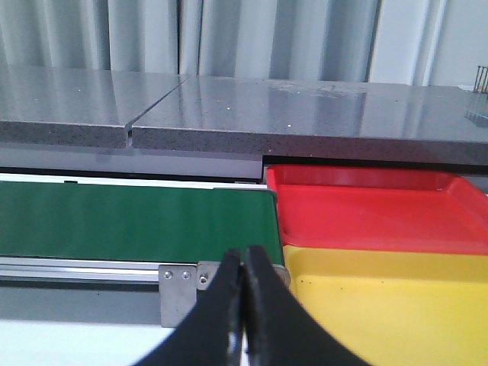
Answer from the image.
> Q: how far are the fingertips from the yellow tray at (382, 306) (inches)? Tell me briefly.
My estimate: 12.3 in.
